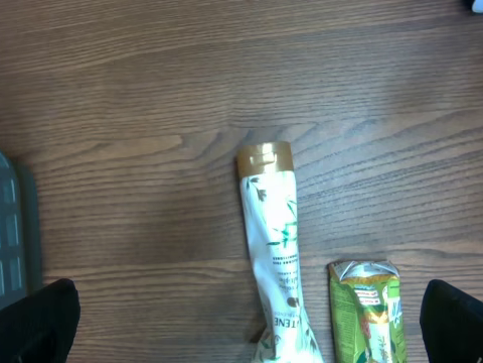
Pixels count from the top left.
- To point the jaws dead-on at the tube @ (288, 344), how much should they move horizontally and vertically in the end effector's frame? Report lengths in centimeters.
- 3.5 centimeters right, 14.7 centimeters down
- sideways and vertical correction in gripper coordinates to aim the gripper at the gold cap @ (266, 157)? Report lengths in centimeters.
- 1.9 centimeters right, 2.7 centimeters down
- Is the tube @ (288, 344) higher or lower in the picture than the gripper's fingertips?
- lower
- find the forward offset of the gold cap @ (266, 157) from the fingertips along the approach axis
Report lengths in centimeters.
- 17.9 centimeters
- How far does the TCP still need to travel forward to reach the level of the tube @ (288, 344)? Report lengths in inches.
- 3.9 inches
